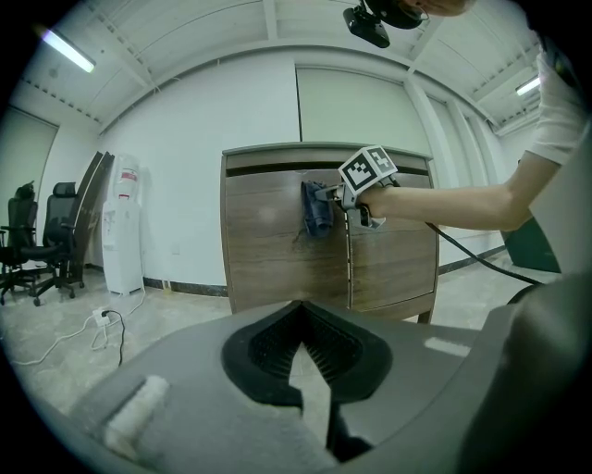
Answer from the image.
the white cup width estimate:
No white cup in view
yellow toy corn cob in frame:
0
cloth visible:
1
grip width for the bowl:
Not in the image
